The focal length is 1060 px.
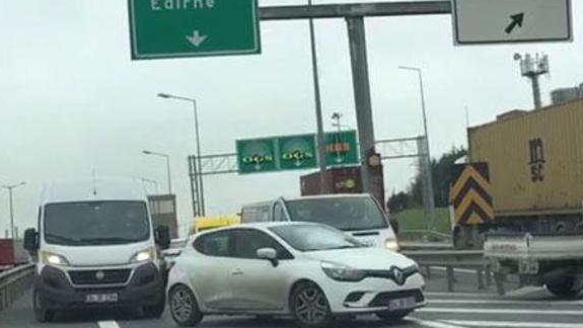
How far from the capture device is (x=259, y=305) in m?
14.2

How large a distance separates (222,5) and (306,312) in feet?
27.4

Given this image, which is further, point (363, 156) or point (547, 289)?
point (363, 156)

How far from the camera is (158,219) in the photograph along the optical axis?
155 feet

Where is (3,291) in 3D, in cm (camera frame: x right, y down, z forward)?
(-611, 270, 2249)

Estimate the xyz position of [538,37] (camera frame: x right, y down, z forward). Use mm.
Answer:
(4352, -2220, 18809)

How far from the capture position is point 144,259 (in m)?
17.5

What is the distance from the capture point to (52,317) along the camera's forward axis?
17.8m

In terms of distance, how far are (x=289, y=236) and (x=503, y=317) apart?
3075mm

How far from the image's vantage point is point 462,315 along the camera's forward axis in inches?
587

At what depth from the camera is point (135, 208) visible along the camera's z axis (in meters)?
18.3

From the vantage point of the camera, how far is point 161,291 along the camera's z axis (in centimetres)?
1750

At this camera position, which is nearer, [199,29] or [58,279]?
[58,279]

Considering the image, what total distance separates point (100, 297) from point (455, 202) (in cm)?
782

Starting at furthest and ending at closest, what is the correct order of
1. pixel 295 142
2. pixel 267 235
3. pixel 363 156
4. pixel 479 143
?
pixel 295 142 → pixel 479 143 → pixel 363 156 → pixel 267 235

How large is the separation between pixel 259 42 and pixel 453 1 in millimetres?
3827

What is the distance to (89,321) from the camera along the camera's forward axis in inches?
691

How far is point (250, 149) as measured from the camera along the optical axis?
52321 mm

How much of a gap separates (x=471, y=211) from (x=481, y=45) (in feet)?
12.7

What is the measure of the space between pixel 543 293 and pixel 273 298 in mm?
6840

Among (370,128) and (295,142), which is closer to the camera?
(370,128)

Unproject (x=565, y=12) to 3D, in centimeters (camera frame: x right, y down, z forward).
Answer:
(486, -269, 1899)

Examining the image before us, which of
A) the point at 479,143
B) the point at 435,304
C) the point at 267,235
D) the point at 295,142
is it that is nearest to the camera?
the point at 267,235
